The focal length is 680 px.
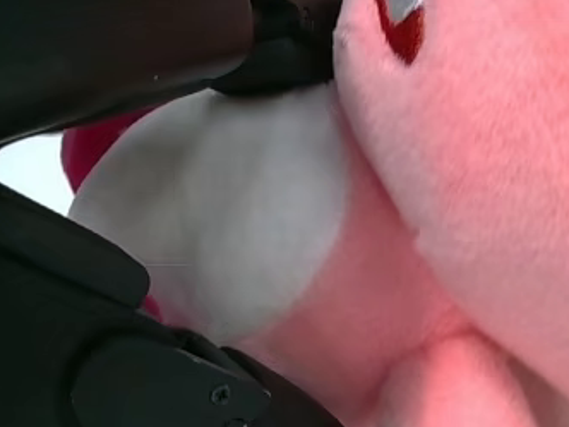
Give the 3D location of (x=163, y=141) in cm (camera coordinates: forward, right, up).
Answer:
(12.8, -2.3, 1.3)

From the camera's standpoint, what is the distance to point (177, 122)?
0.129m

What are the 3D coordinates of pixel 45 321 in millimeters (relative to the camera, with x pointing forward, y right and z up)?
(85, -30, -14)

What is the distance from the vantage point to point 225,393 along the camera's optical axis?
99 millimetres

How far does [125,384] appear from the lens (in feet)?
0.298

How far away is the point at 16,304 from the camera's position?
8.3 centimetres

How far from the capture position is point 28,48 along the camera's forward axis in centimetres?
6.4

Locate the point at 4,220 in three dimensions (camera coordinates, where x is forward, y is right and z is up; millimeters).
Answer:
(84, -35, -1)

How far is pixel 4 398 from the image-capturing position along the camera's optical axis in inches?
3.29

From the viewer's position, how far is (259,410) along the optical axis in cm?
10.3

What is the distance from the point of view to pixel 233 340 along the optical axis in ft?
0.373

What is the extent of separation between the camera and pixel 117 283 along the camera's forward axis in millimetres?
93
